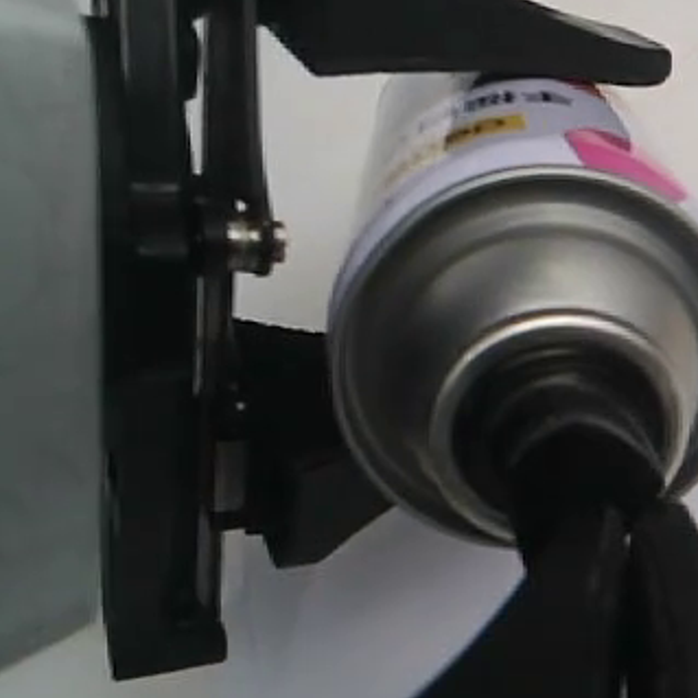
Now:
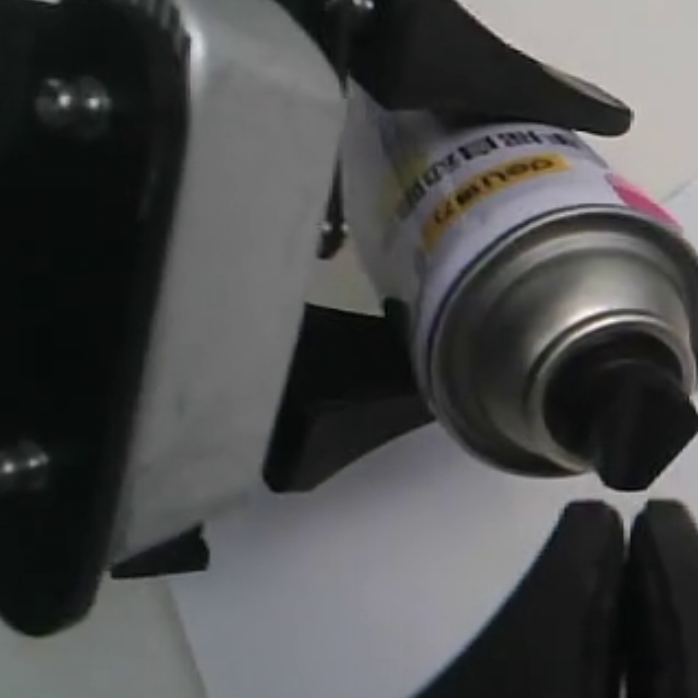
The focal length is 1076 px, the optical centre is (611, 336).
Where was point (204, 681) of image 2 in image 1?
out of view
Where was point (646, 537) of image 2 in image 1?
on the gripper
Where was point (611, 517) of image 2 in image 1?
on the gripper
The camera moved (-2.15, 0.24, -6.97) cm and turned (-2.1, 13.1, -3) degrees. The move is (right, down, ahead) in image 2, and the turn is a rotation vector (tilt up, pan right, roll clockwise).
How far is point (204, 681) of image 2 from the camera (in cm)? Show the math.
Same point in image 1: out of view, so can't triangulate
Depth by eye ~ 28.7 cm
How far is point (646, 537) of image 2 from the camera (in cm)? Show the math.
Same point in image 1: it moves with the camera, so can't triangulate
Depth by eye ~ 10.5 cm
